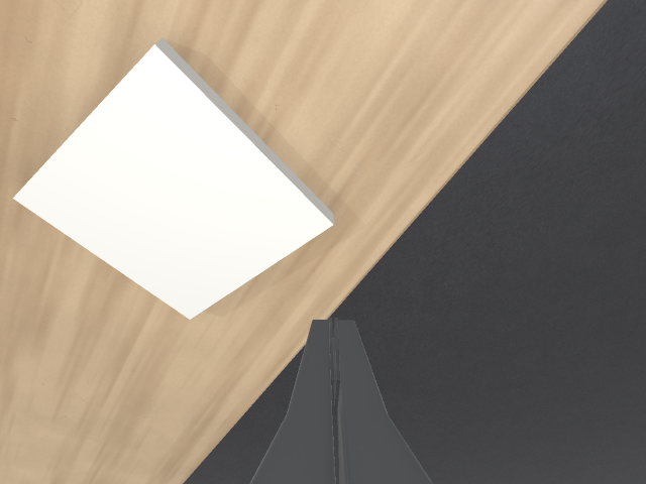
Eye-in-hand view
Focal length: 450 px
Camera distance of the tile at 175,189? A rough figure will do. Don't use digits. fifteen centimetres
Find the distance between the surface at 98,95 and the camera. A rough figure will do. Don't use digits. fourteen centimetres
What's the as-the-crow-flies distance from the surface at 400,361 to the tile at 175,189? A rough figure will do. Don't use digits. one hundred thirty centimetres
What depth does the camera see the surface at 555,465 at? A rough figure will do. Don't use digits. one hundred seventy-five centimetres
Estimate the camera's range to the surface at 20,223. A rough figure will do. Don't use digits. seventeen centimetres
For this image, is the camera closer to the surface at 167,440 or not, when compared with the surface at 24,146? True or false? false
